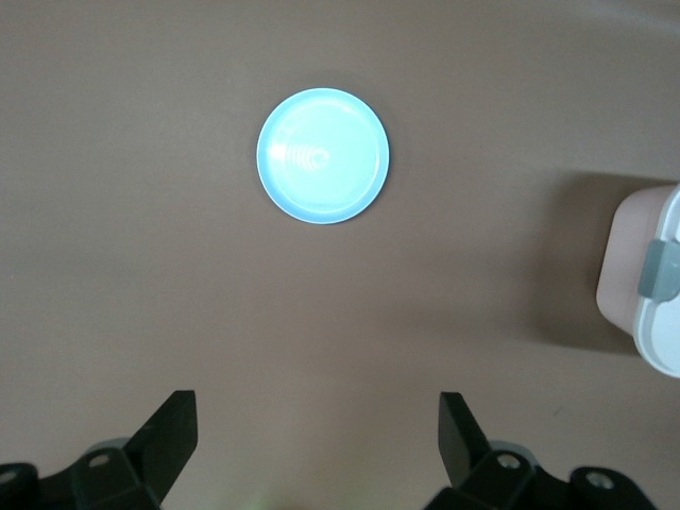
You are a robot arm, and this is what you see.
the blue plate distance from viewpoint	22.9 inches
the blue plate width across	7.2 inches
